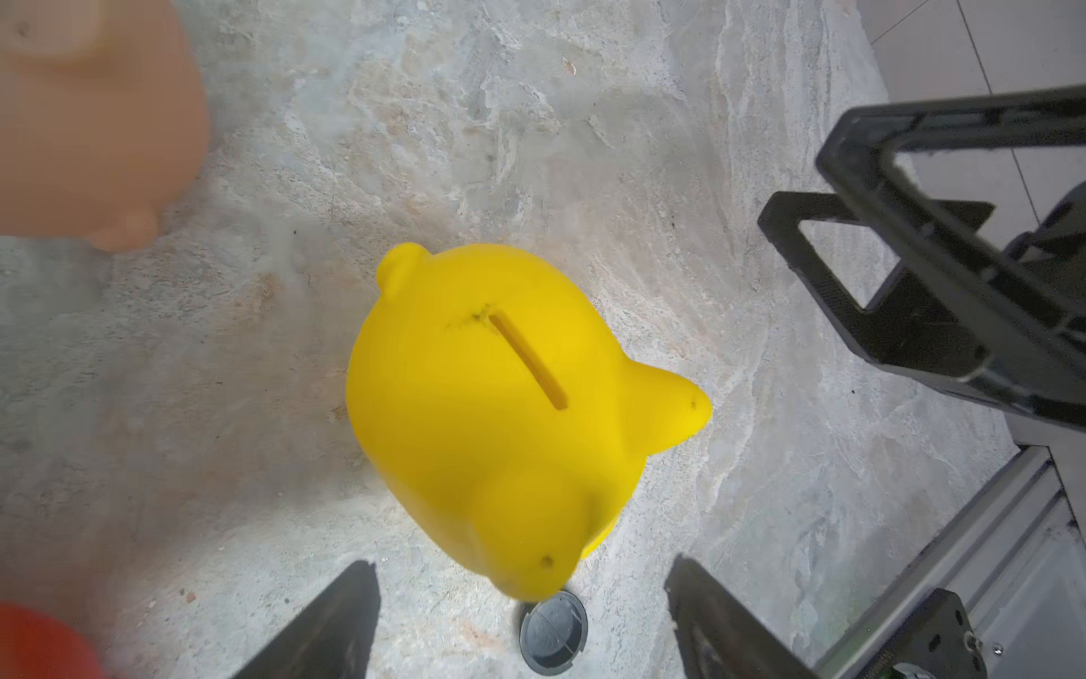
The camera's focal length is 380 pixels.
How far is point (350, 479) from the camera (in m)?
0.173
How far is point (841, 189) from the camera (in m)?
0.108
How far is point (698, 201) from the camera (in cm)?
26.0
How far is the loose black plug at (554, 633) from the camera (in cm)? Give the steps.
Actual span ≈ 3.6 cm
Edges: (519, 633), (587, 633)
Span in pixels = 587 - 519 = 68 px
Depth = focal length * actual span / span in pixels = 380 * 3.6 / 68 = 20.1 cm
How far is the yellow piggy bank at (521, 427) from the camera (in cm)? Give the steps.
Actual span ≈ 10.0 cm
Edges: (375, 305), (620, 510)
Span in pixels = sqrt((620 - 375)^2 + (510 - 305)^2) = 319 px
Depth = focal length * actual span / span in pixels = 380 * 10.0 / 319 = 11.9 cm
